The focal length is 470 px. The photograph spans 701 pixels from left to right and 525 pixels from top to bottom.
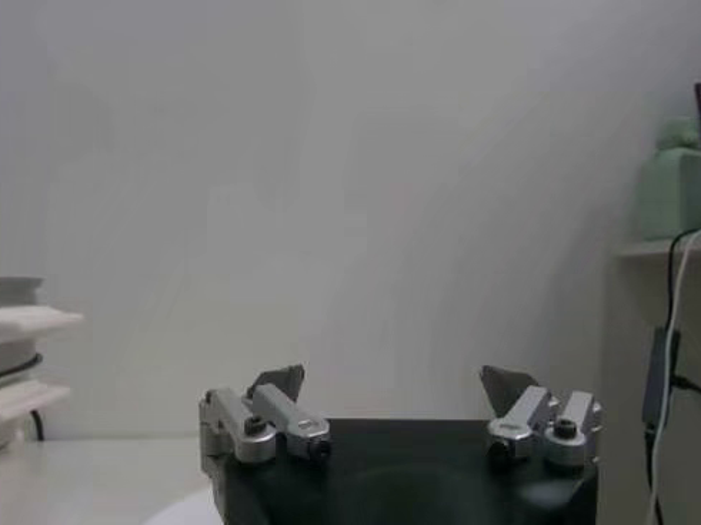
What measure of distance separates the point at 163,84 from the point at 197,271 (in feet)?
0.909

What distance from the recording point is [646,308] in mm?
735

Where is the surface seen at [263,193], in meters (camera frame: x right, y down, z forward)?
(-0.128, -0.102, 0.697)

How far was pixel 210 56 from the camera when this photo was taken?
2.289 feet

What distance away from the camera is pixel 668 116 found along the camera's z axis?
0.744m

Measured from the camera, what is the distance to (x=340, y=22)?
710 mm

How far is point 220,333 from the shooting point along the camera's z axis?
2.256 feet

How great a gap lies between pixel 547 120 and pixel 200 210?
55.4 cm

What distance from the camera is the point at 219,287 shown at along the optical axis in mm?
690

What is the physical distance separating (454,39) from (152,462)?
2.407 feet

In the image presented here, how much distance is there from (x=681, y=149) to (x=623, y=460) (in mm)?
490

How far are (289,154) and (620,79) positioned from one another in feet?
1.807

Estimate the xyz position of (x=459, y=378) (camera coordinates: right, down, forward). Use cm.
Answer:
(16.7, 17.9, 71.0)

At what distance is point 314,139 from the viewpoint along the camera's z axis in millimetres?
703

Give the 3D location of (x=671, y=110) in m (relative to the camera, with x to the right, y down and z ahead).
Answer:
(0.532, -0.252, 0.744)

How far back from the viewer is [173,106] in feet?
2.271

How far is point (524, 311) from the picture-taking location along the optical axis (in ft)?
2.362

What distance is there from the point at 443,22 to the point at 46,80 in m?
0.589
